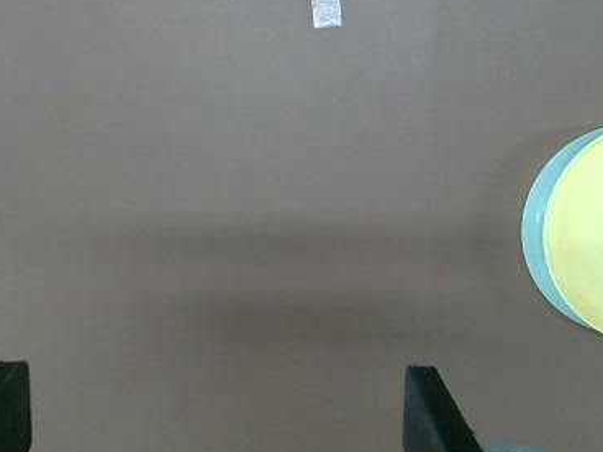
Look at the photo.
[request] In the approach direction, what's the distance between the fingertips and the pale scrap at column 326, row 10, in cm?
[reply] 38.8 centimetres
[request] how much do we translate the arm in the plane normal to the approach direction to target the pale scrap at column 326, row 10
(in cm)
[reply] right by 6.7 centimetres, up by 13.8 centimetres
